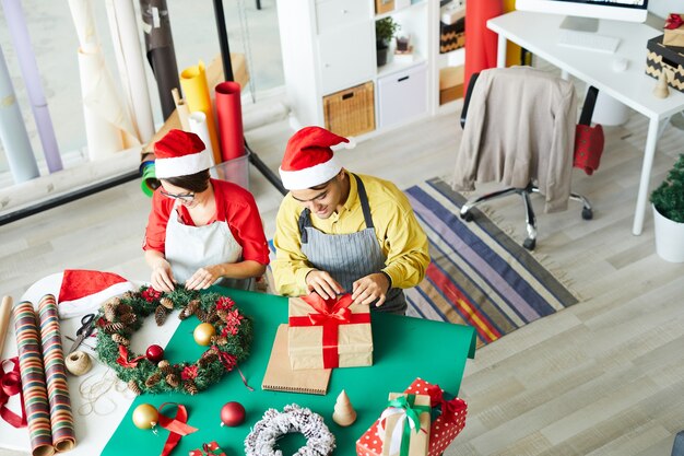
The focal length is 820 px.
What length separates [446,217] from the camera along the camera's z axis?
421 centimetres

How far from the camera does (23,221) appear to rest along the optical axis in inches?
174

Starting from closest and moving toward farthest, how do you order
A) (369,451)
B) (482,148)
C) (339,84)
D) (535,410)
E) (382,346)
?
(369,451) → (382,346) → (535,410) → (482,148) → (339,84)

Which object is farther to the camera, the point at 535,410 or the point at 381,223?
the point at 535,410

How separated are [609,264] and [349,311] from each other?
6.47 ft

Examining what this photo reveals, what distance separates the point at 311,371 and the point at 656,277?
2.13 meters

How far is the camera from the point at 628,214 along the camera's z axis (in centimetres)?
413

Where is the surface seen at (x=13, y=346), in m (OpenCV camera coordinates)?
(-0.99, 0.36, 2.47)

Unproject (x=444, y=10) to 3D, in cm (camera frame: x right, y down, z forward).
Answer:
(59, -126, 475)

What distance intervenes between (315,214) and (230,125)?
5.56 ft

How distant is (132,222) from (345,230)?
211cm

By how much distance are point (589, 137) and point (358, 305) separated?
6.21 ft

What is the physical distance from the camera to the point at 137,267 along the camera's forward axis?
160 inches

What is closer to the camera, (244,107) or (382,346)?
(382,346)

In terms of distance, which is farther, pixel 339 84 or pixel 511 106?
pixel 339 84

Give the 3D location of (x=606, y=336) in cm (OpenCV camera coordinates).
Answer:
(113, 46, 350)

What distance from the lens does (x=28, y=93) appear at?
4.12m

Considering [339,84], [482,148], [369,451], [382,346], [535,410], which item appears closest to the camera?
[369,451]

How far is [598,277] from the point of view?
3.80m

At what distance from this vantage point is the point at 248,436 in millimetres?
2113

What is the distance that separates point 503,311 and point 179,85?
2.07 m

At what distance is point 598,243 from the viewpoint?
3.98 m

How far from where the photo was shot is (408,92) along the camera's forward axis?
4812 mm
